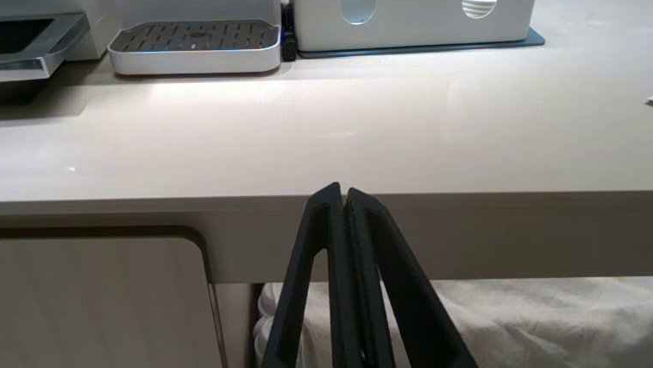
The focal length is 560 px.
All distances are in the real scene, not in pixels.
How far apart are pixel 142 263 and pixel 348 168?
0.19m

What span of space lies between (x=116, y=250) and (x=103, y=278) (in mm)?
39

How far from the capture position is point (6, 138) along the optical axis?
513 millimetres

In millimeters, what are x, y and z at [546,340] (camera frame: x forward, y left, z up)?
(750, -289, -209)

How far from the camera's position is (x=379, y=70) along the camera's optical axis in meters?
0.64

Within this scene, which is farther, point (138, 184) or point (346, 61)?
point (346, 61)

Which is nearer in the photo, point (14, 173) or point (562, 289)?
point (14, 173)

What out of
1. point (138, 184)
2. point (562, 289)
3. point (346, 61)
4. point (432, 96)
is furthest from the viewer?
point (562, 289)

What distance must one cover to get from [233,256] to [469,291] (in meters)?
0.42

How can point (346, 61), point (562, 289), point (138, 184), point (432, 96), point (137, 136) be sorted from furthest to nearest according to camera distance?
point (562, 289)
point (346, 61)
point (432, 96)
point (137, 136)
point (138, 184)

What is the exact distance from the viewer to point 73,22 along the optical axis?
1.971ft

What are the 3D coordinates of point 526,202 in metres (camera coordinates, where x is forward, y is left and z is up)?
(0.456, -0.157, -0.016)

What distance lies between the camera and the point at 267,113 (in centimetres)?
55.5

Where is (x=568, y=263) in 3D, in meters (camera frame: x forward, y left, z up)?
(0.497, -0.208, -0.069)

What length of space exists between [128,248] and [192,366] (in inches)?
6.51

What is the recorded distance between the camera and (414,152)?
1.634 ft

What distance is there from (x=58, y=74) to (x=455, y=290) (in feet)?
1.88

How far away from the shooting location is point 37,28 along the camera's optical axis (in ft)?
1.94

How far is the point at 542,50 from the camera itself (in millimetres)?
686

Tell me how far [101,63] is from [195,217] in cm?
31.0

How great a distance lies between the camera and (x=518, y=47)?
0.70 m

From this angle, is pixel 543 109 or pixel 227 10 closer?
pixel 543 109

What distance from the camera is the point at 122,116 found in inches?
21.65
